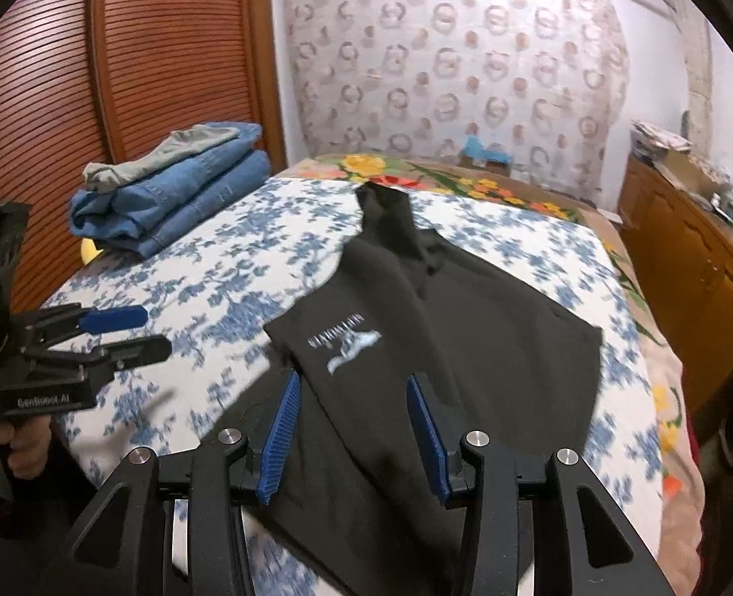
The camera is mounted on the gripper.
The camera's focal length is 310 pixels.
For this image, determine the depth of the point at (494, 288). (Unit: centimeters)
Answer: around 25.7 cm
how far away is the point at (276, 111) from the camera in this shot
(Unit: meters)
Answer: around 1.932 m
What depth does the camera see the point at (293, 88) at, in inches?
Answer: around 73.7 in
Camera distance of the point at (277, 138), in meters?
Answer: around 2.036 m
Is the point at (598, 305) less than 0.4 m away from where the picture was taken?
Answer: yes
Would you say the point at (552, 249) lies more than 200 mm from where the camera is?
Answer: yes
